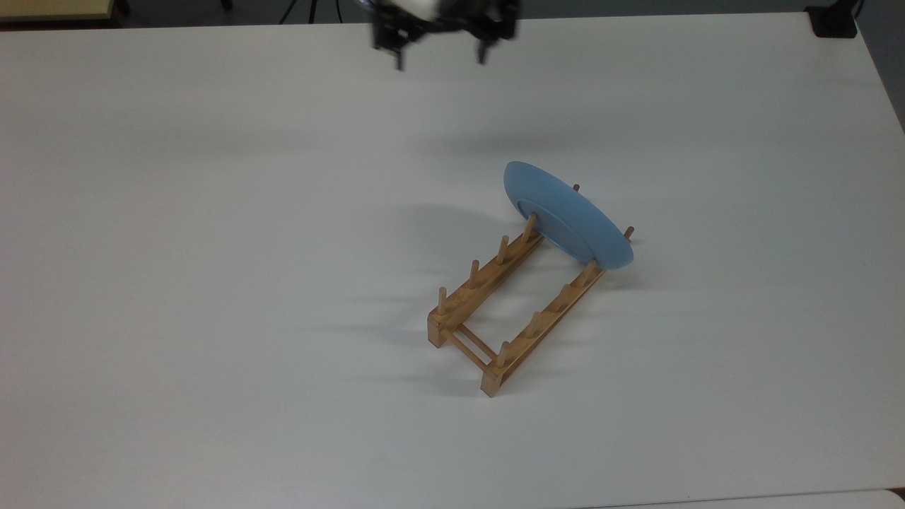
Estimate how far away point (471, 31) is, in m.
0.642
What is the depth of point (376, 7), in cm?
61.7
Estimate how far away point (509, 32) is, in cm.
66.1
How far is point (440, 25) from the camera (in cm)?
62.1
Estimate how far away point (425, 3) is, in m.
0.499
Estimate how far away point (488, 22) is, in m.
0.671
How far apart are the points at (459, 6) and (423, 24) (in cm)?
6.1
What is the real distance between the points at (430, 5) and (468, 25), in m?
0.132
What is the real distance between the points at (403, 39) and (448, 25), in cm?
4.9
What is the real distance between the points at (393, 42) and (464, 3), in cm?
10.8
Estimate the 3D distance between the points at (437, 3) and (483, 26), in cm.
14.9
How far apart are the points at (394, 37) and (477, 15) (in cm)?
8.9
